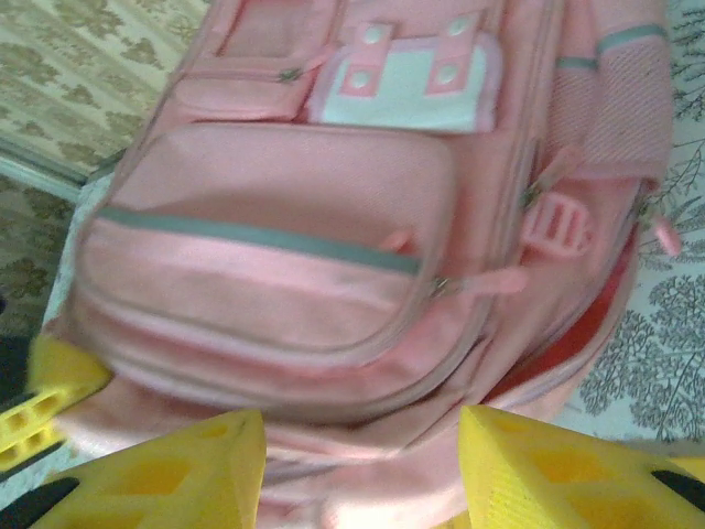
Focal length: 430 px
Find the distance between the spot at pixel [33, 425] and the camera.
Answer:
Approx. 20.3 centimetres
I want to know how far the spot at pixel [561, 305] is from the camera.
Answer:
Approx. 20.9 centimetres
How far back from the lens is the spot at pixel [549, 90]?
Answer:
Approx. 24.1 centimetres
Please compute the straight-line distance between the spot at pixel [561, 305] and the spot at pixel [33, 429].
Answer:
Approx. 26.2 centimetres
